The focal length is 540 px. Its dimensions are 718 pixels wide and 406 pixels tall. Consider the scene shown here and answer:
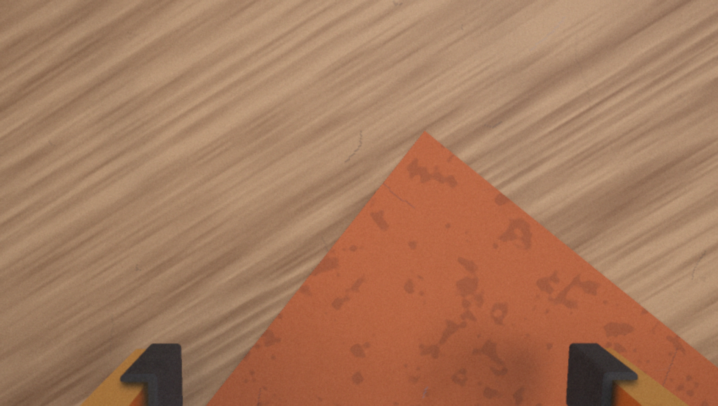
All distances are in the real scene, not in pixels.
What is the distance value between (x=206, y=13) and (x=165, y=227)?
0.06m

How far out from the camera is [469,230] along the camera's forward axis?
16.0 centimetres

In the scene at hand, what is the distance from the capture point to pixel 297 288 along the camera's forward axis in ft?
0.53

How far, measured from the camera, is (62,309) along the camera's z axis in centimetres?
16.1

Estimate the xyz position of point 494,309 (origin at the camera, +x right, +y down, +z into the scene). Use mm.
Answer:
(41, 33, 164)

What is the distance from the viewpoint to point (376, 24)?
0.500 ft

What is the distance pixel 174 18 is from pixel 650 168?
0.476ft

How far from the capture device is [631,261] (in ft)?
0.54

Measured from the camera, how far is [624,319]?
0.542 ft

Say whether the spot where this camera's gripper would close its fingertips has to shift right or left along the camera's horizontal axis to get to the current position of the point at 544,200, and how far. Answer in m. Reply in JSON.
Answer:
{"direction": "right", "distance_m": 0.051}

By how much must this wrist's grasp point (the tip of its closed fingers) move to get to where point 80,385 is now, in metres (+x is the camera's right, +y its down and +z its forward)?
(-0.089, 0.013, 0.032)

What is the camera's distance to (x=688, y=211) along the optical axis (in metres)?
0.16

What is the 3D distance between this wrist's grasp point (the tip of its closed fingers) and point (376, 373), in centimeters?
3.5

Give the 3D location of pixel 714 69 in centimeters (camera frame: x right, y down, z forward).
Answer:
(10.4, -3.9, 15.7)

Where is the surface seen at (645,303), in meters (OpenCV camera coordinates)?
(0.088, 0.031, 0.165)

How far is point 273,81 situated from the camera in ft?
0.50

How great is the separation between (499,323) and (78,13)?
0.15 m

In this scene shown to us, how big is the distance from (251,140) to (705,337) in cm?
15.2

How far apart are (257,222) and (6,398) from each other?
0.10 meters

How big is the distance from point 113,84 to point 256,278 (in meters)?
0.07

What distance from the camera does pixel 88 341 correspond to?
0.532 ft
